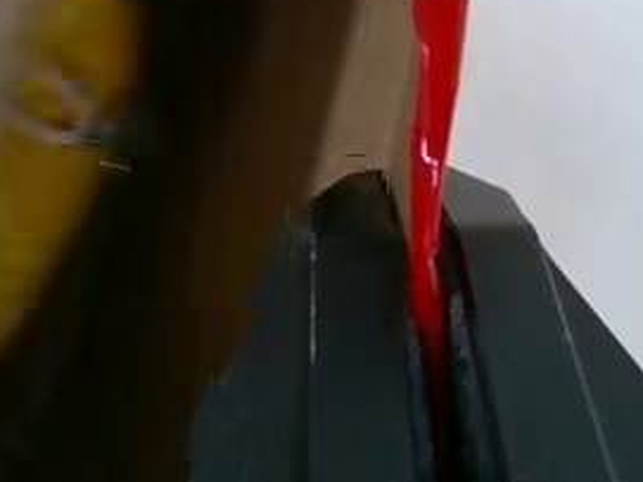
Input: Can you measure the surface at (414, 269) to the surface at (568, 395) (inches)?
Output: 0.6
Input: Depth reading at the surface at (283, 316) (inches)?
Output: 2.6
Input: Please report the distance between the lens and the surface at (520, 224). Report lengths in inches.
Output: 2.9
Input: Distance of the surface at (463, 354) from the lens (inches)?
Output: 2.6
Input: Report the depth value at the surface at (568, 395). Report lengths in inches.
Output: 2.5
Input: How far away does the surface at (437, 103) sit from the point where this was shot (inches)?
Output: 2.9
